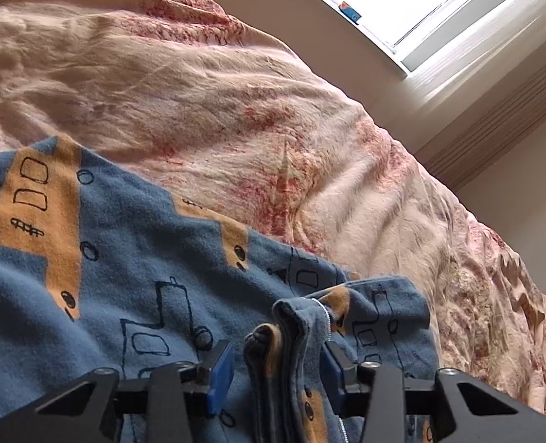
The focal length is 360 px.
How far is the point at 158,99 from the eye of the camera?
0.224 m

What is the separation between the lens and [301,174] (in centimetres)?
27.4

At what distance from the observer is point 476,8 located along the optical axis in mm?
1671

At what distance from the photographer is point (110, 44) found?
210 mm

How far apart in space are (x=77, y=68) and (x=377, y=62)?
1544mm

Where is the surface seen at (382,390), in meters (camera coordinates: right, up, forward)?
(0.028, -0.042, 0.080)

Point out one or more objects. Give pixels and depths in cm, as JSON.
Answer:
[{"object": "pink floral bedspread", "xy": [224, 86], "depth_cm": 26.7}, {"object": "blue-and-orange printed cotton pants", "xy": [88, 275], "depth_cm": 14.3}]

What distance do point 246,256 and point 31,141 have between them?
0.448 feet

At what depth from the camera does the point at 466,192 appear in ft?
5.478

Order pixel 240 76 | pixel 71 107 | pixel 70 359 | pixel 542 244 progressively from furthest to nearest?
1. pixel 542 244
2. pixel 240 76
3. pixel 71 107
4. pixel 70 359

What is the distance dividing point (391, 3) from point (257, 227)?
7.434ft

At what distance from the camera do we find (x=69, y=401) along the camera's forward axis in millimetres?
74

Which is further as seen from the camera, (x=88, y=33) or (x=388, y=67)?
(x=388, y=67)

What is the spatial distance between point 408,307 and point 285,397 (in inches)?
5.47

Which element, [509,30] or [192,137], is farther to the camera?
[509,30]

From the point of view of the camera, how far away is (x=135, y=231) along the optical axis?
0.167 m

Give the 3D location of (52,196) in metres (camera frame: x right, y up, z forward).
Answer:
(-0.102, 0.014, 0.146)

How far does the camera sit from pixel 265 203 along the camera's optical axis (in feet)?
0.774
